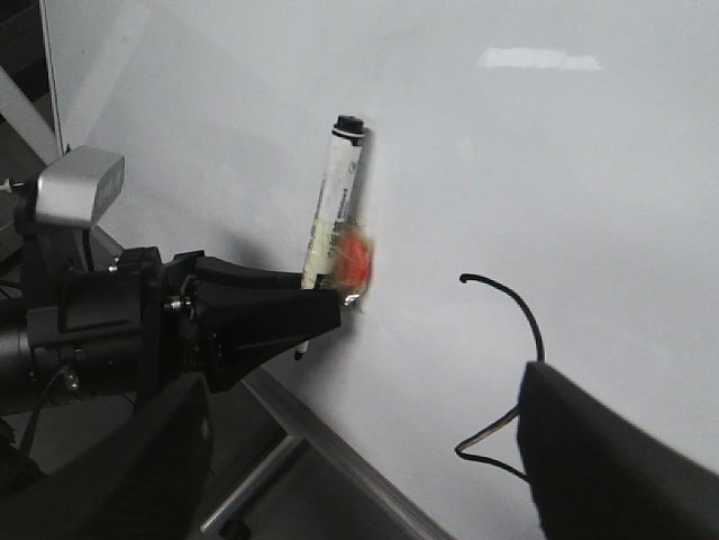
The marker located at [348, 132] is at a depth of twenty-six centimetres.
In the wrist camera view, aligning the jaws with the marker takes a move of one centimetre to the left and four centimetres up.
